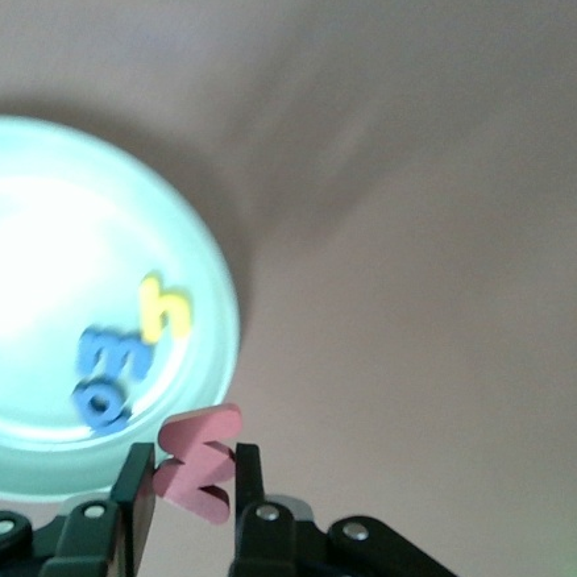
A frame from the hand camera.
For my lab report, what is the width of the small red foam zigzag letter near [196, 463]?
Answer: That'd be about 19mm.
What's the camera's distance to the small red foam zigzag letter near [196, 463]?
Answer: It's 149mm away.
What's the range from the camera to the yellow hooked letter near [162, 310]?
Answer: It's roughly 256mm from the lens.
How long is the small red foam zigzag letter near [196, 463] in actual size?
Answer: Probably 31mm.
